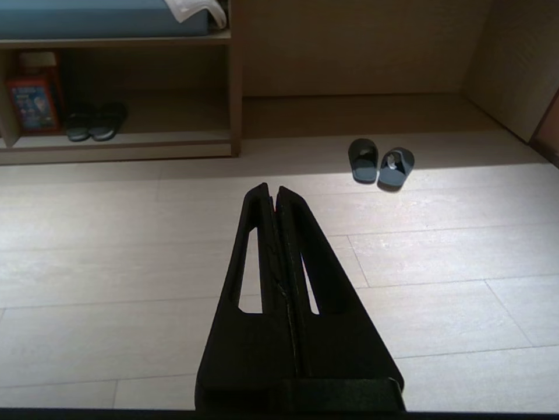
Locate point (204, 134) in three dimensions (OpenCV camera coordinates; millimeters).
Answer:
(-282, -283, 1390)

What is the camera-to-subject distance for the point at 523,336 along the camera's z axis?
91.8 cm

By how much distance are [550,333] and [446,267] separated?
0.26 meters

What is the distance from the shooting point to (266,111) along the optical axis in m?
1.72

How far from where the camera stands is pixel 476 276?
41.30 inches

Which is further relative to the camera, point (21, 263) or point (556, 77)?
point (556, 77)

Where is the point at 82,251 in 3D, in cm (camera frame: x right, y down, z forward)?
(-55.0, 11.4, 99.8)

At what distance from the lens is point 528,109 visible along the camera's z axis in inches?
62.53

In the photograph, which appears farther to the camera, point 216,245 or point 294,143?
point 294,143

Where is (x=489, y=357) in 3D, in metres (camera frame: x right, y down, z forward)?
(0.460, 0.324, 0.866)

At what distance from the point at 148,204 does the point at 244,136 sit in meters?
0.54

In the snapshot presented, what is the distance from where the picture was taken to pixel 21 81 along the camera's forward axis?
1215 mm

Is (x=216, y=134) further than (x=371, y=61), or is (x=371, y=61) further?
(x=371, y=61)

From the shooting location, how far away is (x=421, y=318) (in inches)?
36.60

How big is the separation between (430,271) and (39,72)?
145.8 cm

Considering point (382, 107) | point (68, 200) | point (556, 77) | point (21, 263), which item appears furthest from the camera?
point (382, 107)

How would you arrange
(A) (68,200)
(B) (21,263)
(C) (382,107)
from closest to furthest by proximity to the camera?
(B) (21,263), (A) (68,200), (C) (382,107)

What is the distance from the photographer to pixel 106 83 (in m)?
1.62

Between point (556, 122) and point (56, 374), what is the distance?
1.80 metres

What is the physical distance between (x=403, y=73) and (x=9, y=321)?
6.118 feet

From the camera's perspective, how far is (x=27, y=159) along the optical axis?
4.188 ft

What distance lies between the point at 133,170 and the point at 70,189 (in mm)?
222

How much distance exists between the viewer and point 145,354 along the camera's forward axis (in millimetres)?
788
